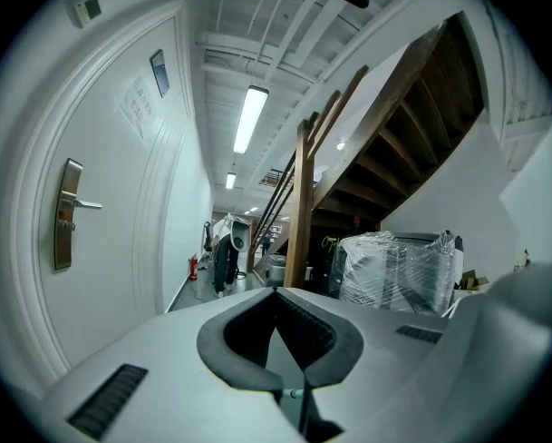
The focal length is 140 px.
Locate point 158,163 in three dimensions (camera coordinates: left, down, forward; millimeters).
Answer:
(955, -472, 863)

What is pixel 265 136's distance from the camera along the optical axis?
96.28 inches

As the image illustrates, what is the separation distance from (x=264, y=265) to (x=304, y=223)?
178.8cm

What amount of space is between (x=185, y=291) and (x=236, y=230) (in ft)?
4.67

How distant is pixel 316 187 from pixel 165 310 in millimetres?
2322

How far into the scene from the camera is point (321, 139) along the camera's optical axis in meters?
1.40

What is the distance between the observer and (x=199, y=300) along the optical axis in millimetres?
1802

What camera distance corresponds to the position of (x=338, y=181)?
126.1 cm

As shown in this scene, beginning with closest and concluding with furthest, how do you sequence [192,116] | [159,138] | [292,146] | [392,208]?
[159,138] → [192,116] → [392,208] → [292,146]

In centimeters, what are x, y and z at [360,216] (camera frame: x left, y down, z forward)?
(-122.8, -7.4, 183.2)

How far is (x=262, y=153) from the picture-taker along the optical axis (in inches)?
121.24

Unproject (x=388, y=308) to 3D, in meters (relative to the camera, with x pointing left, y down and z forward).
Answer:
(-0.670, 0.513, 0.604)

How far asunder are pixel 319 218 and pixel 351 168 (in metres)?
0.84

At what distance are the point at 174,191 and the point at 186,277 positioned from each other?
5.723ft

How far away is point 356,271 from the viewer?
2.839 feet

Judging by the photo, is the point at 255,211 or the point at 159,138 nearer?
the point at 159,138

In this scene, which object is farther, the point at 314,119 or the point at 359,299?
the point at 314,119

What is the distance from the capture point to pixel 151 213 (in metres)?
0.90

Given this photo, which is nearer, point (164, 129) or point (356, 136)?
point (164, 129)

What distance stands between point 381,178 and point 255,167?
3.24m

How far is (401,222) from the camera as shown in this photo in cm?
168.9

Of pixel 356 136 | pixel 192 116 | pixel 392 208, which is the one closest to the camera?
pixel 356 136

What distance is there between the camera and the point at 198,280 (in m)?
2.56
